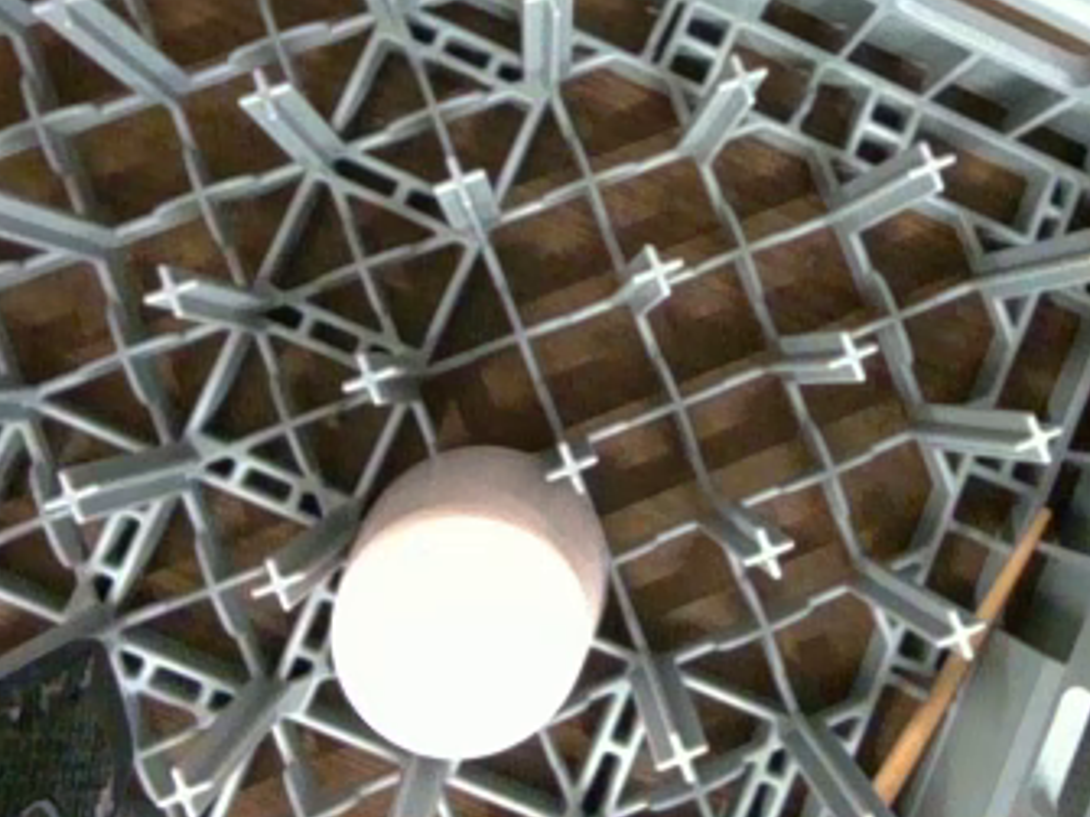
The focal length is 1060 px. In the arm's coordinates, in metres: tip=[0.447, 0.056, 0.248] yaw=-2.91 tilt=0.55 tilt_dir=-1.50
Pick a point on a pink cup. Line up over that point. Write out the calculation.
Pink cup: pixel (470, 597)
Spot straight below the gripper: (575, 507)
Offset right in the picture ≈ -0.024 m
Offset up in the picture ≈ -0.016 m
Picture right, in the arm's axes = (cos(yaw), sin(yaw)) = (cos(-2.91), sin(-2.91)) = (-0.973, -0.230)
Picture up, in the arm's axes = (-sin(yaw), cos(yaw)) = (0.230, -0.973)
Move = offset right × picture right + offset up × picture up = -0.024 × (-0.973, -0.230) + (-0.016) × (0.230, -0.973) = (0.020, 0.021) m
Target = tip + move = (0.447, 0.056) + (0.020, 0.021) = (0.467, 0.077) m
Length of the move = √(0.020² + 0.021²) = 0.029 m
Lined up before the move (within 0.02 m)? 0.029 ≥ 0.02, so no
